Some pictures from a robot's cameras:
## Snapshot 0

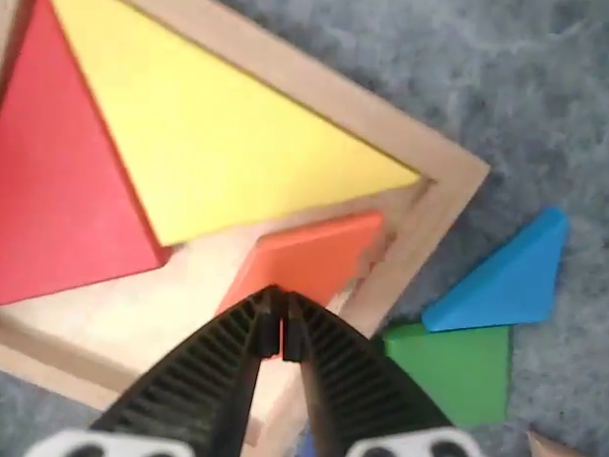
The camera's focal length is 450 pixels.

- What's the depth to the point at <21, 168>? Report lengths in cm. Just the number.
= 11.1
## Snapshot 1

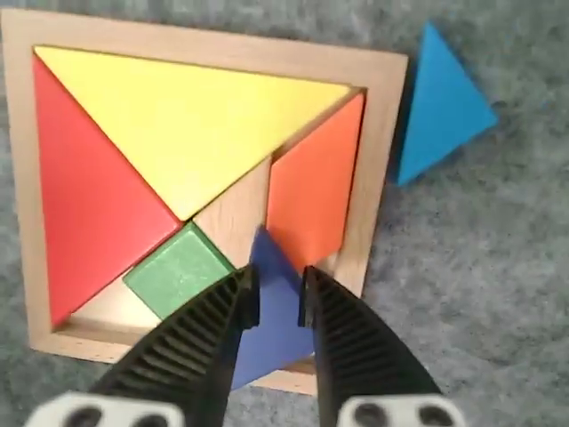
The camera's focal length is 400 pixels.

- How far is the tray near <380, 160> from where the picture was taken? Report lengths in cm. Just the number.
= 12.2
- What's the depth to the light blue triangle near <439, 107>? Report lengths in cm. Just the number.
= 11.7
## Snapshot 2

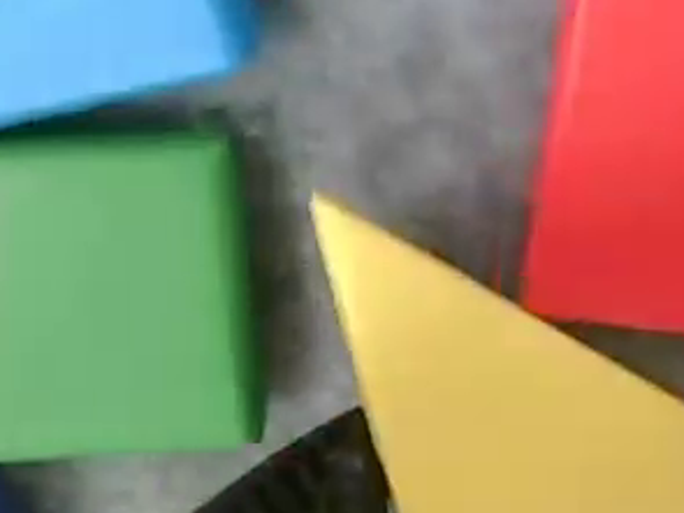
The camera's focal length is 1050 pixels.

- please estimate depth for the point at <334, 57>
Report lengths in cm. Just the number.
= 10.0
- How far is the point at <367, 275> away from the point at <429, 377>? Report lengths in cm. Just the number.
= 1.2
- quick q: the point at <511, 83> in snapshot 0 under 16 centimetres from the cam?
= Yes.
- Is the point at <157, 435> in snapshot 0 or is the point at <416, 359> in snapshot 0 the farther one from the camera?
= point at <416, 359> in snapshot 0
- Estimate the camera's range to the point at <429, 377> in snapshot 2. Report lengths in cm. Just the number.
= 9.9
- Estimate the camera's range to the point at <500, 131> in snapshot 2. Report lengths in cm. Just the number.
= 10.1
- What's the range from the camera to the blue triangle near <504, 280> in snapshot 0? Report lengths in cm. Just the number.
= 11.9
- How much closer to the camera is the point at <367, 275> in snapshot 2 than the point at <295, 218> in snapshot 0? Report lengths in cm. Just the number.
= 2.4
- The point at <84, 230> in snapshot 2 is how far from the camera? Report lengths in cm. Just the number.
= 10.4
